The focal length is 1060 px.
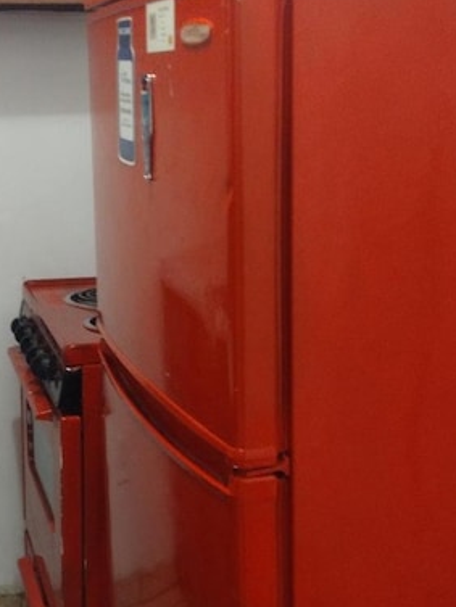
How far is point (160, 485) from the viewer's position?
1.23 metres

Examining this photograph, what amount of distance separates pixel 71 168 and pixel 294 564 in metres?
1.76

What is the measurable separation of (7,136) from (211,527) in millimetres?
1703

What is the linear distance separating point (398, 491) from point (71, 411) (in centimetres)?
91

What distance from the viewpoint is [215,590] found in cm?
110

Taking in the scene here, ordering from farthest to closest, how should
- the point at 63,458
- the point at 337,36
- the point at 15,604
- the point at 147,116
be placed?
the point at 15,604, the point at 63,458, the point at 147,116, the point at 337,36

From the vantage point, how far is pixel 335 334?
1.02 metres

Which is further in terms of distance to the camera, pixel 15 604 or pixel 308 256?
pixel 15 604

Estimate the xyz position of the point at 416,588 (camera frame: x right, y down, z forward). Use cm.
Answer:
(19, 29, 109)

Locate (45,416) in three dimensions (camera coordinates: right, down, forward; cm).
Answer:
(-33, 21, 192)

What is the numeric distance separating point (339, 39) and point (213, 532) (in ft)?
1.64

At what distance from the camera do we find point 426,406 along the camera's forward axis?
1.06 meters

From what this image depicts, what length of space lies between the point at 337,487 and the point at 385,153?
0.32 meters

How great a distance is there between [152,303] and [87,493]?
767 mm

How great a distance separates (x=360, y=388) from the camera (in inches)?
40.8

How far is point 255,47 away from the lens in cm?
95

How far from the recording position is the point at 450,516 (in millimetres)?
1086

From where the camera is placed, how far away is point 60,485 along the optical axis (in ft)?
6.20

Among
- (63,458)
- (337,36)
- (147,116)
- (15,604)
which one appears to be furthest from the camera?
(15,604)

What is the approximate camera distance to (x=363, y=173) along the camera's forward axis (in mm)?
994

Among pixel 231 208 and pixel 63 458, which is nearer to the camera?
pixel 231 208

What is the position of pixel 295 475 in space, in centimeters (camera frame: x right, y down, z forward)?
(6, 17, 104)

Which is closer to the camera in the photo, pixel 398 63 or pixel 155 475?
pixel 398 63
